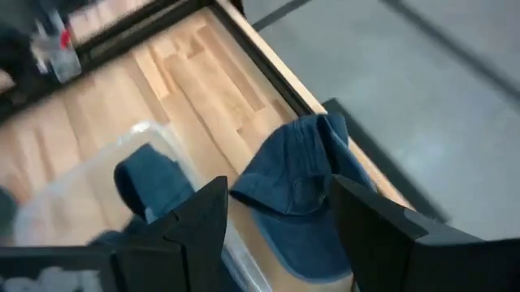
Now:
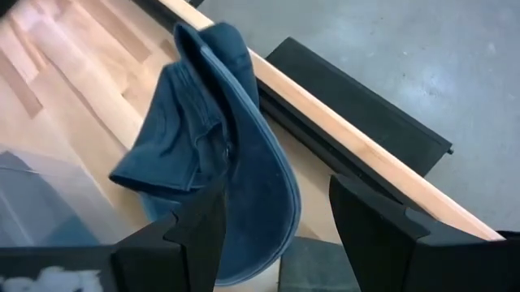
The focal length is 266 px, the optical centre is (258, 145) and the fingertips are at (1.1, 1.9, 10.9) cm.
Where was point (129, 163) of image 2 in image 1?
[249, 185]
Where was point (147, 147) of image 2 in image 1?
[258, 176]
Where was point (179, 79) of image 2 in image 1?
[295, 137]
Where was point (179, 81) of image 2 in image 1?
[295, 138]
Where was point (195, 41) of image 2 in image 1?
[328, 126]
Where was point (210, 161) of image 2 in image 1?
[303, 197]
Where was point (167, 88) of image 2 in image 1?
[281, 140]
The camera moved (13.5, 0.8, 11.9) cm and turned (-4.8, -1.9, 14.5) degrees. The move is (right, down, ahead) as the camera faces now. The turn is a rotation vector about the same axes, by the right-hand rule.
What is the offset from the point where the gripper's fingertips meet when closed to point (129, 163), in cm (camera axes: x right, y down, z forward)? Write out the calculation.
In image 1: (249, 185)
Lens distortion: small
Corrected for the turn = (249, 185) rotated by (4.8, 1.9, -14.5) degrees = (265, 163)
Disparity in x = 265 - 129 = 136 px
Pixels from centre = 265 - 258 = 7 px
Depth = (focal length · move right - pixels from centre · move ahead) / disparity = (266 · 13.5 - 7 · 11.9) / 136 = (3591 - 83.3) / 136 = 3507.7 / 136 = 25.8 cm
Right of the camera = (x - centre x) · depth / focal length = (129 - 258) · 25.8 / 266 = -12.5 cm
Down from the camera = (y - centre y) · depth / focal length = (163 - 145) · 25.8 / 266 = 1.7 cm
From the fingertips = (right, down, depth) - fingertips = (-12.5, 1.7, 25.8) - (1.1, 1.9, 10.9) = (-13.6, -0.2, 14.9) cm
Between the fingers? no
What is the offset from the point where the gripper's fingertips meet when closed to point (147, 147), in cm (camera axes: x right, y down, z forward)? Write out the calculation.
In image 1: (258, 176)
Lens distortion: small
Corrected for the turn = (258, 176) rotated by (4.8, 1.9, -14.5) degrees = (272, 152)
Disparity in x = 272 - 147 = 125 px
Pixels from centre = 272 - 258 = 14 px
Depth = (focal length · move right - pixels from centre · move ahead) / disparity = (266 · 13.5 - 14 · 11.9) / 125 = (3591 - 166.6) / 125 = 3424.4 / 125 = 27.4 cm
Right of the camera = (x - centre x) · depth / focal length = (147 - 258) · 27.4 / 266 = -11.4 cm
Down from the camera = (y - centre y) · depth / focal length = (147 - 145) · 27.4 / 266 = 0.2 cm
From the fingertips = (right, down, depth) - fingertips = (-11.4, 0.2, 27.4) - (1.1, 1.9, 10.9) = (-12.5, -1.7, 16.5) cm
Between the fingers? no
